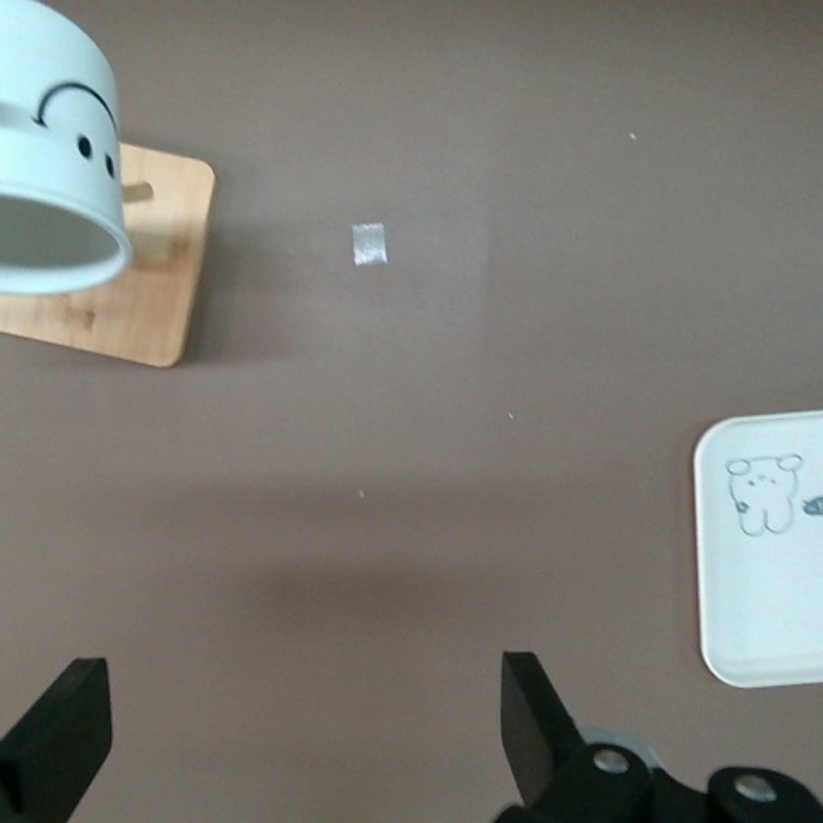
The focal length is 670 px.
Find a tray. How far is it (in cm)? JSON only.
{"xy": [794, 487], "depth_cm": 52.6}
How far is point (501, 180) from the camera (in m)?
0.51
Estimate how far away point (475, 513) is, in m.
0.53
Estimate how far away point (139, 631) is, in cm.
54.5
